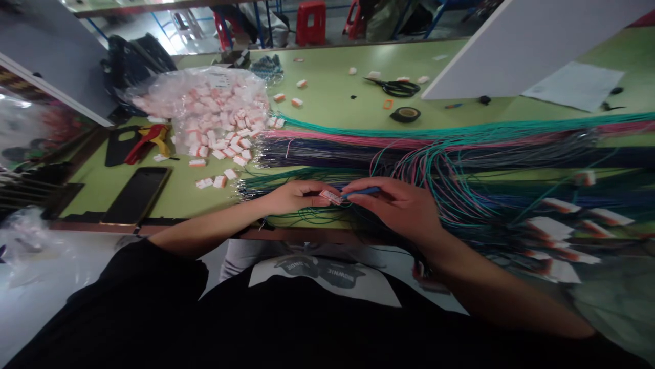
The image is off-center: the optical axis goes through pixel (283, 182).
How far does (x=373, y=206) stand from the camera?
0.598ft

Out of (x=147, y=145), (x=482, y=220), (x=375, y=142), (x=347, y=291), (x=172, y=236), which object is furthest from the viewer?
(x=147, y=145)

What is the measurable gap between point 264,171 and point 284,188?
0.13 metres

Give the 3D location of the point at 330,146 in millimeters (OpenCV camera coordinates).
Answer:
(107, -110, 368)

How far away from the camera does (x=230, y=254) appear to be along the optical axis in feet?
1.48

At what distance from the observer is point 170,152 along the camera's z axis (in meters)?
0.40

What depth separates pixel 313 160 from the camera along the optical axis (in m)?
0.36

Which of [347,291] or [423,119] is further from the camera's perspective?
[423,119]

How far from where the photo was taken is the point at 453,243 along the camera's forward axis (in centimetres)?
17.0

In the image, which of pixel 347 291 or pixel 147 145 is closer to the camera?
pixel 347 291

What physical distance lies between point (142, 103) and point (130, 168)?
21.4 cm

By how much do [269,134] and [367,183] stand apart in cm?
29.1

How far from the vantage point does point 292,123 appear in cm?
40.9

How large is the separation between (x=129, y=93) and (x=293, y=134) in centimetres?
40.4

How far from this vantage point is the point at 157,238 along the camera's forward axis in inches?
9.03

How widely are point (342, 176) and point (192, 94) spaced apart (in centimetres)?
45.2

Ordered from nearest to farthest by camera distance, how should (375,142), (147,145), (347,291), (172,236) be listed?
(347,291)
(172,236)
(375,142)
(147,145)

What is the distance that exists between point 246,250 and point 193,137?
0.41 meters

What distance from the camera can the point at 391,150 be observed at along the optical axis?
330mm

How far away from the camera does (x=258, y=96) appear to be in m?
0.46

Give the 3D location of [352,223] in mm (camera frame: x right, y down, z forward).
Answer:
(119, 91, 276)

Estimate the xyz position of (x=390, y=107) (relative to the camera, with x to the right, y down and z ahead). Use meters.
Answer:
(0.288, -0.270, 0.433)
